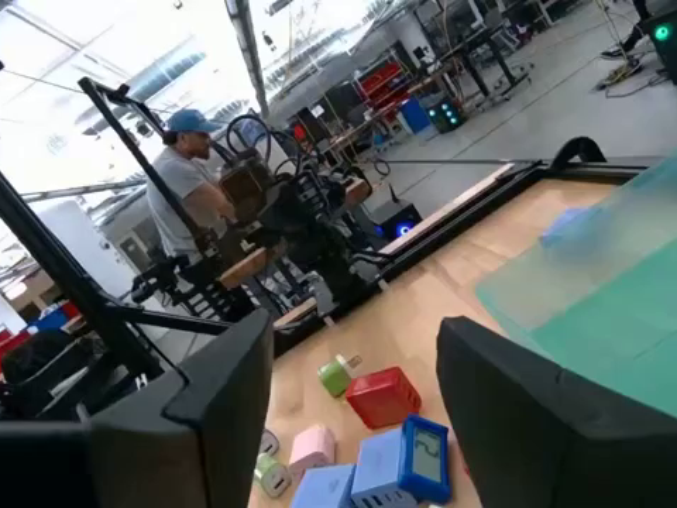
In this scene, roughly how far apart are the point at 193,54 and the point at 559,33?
424.5 centimetres

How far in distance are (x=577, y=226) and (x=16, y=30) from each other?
4111 millimetres

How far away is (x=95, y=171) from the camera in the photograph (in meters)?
4.75

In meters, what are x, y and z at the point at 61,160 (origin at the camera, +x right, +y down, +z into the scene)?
(-2.835, -0.959, 4.501)

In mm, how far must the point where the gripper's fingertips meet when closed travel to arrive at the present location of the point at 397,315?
538

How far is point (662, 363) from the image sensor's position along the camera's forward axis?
275 millimetres

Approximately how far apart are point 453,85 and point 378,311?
5.38 m

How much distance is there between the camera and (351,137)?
17.876 feet

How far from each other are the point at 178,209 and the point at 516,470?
6.888 feet

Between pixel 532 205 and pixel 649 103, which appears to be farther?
pixel 649 103

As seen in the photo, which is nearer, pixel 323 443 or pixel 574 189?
pixel 323 443

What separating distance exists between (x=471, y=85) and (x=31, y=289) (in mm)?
5471

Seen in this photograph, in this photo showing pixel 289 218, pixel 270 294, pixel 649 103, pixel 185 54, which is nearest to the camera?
pixel 289 218

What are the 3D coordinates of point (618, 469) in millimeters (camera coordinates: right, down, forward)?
(32, 25, 54)

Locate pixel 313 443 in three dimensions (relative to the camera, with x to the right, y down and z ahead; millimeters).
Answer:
(-24, 182, 438)

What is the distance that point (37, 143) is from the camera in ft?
13.87

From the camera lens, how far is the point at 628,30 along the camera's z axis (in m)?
4.21

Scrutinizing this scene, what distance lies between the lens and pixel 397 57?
17.290ft

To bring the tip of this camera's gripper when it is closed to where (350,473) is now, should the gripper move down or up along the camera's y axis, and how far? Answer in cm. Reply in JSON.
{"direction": "down", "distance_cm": 15.9}

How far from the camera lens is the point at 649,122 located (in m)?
2.86

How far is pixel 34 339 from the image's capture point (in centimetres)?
262.1

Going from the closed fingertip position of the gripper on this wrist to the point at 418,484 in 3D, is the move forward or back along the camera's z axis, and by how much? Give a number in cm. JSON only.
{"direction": "forward", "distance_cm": 21.5}

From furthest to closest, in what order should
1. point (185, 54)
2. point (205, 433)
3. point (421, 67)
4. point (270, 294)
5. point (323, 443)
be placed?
point (421, 67) → point (185, 54) → point (270, 294) → point (323, 443) → point (205, 433)

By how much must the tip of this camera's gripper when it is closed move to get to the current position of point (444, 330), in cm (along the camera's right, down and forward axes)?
(1.8, -0.1, -0.9)

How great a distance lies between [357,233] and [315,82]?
131.00 inches

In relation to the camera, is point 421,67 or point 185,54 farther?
point 421,67

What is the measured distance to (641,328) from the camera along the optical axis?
0.36 meters
